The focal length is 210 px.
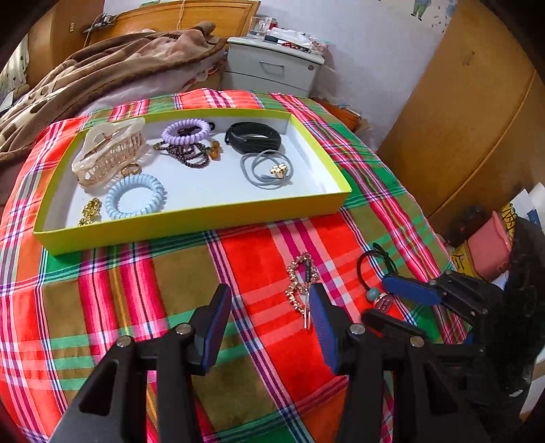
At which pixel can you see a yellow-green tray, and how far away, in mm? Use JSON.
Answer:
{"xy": [190, 220], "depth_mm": 136}

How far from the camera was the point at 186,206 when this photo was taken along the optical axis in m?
0.164

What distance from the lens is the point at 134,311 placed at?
0.112 meters

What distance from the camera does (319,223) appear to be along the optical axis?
7.59 inches

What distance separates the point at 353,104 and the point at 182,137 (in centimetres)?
130.3

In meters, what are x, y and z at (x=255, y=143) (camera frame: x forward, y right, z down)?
(0.212, -0.014, -0.098)

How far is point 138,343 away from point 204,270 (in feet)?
0.248

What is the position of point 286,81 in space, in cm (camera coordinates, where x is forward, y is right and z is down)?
(69.8, 7.4, -63.5)

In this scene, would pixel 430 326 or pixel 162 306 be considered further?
pixel 430 326

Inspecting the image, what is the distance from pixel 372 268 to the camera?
0.182 m

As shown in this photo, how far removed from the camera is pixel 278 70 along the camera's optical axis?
661 millimetres

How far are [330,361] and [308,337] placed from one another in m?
0.065

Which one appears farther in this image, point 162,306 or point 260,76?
point 260,76

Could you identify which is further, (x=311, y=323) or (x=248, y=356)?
(x=311, y=323)

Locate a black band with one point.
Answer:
[254,136]

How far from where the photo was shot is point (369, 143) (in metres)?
1.255

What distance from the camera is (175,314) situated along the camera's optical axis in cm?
12.0

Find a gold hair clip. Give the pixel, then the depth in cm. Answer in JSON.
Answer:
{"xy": [302, 286], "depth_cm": 15.4}

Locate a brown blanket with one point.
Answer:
(102, 64)

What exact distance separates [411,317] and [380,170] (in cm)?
22.9

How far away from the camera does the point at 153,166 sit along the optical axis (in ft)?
0.587

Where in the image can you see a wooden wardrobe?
[460,119]

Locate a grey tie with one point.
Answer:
(267,168)
